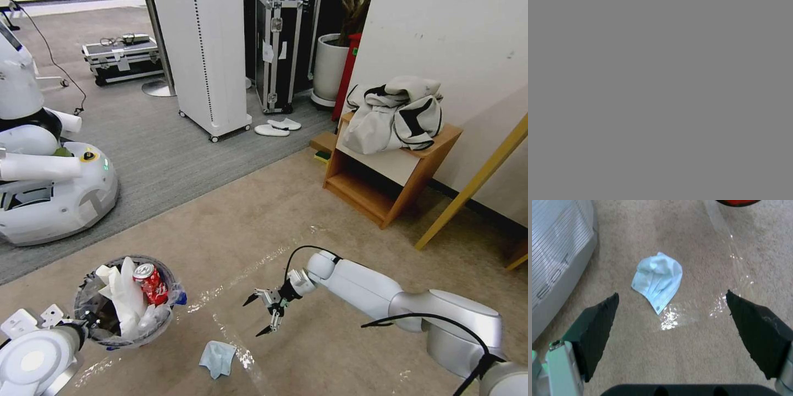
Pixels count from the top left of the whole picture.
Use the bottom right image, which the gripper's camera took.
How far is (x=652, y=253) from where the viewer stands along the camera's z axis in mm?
351

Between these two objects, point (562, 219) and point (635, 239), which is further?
point (635, 239)

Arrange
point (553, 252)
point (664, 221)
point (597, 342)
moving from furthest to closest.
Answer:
point (664, 221) → point (553, 252) → point (597, 342)

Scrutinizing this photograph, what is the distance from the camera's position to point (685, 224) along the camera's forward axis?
15.61 inches

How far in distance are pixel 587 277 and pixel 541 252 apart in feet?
0.41

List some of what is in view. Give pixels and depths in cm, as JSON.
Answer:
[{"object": "cloth", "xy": [658, 279], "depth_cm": 30.1}]

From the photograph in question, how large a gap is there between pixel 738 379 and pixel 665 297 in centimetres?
18.1

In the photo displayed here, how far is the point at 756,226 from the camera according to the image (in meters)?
0.39

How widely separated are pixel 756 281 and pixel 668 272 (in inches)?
8.54

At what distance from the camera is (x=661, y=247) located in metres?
0.36

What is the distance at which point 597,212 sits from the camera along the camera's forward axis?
417 millimetres

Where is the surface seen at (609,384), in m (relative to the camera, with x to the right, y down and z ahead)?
(-0.095, 0.115, 0.234)

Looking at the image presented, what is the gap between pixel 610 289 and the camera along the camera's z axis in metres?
0.31

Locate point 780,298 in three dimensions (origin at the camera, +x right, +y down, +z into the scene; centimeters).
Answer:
(26.7, 0.1, 29.8)

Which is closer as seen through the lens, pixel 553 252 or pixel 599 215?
pixel 553 252

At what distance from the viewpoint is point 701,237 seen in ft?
1.23

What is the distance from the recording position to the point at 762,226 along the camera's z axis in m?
0.39

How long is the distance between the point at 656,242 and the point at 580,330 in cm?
32.3
